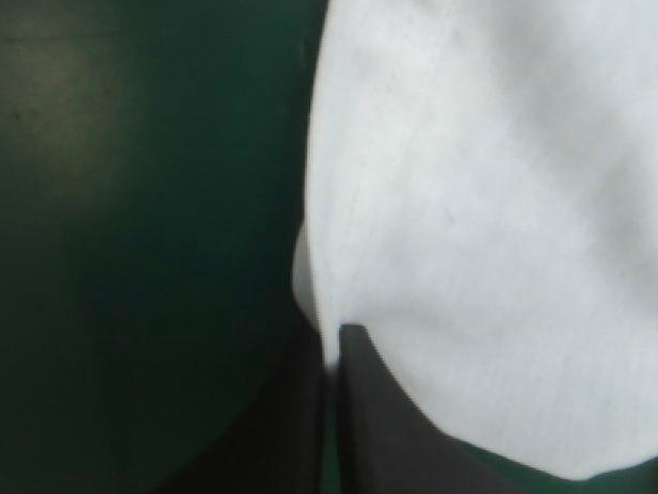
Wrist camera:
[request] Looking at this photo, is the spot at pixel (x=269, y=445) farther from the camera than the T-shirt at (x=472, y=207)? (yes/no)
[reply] no
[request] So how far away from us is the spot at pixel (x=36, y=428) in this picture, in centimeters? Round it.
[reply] The spot at pixel (x=36, y=428) sits about 13 cm away.
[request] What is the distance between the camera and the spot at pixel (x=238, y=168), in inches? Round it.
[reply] The camera is 4 in from the spot at pixel (x=238, y=168).
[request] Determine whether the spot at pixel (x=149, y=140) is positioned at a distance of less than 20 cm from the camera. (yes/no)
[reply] yes
